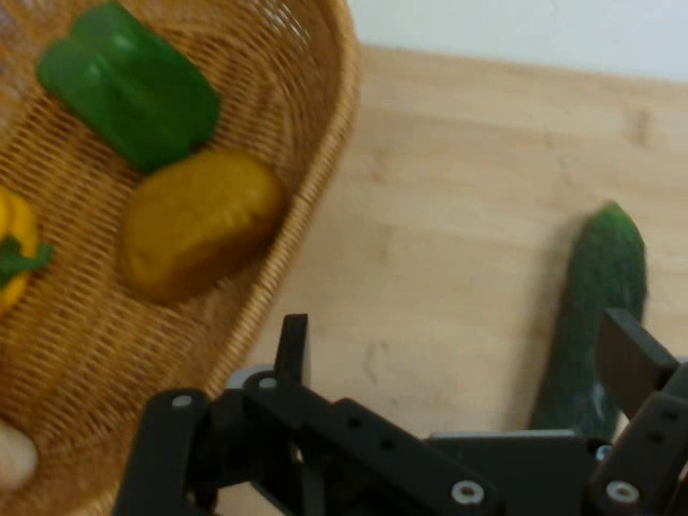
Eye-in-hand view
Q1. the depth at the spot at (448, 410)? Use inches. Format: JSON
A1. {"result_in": 13}

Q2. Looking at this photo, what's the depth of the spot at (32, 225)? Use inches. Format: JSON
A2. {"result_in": 14}

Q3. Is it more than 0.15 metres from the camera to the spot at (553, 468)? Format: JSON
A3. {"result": false}

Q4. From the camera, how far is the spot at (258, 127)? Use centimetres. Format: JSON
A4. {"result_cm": 38}

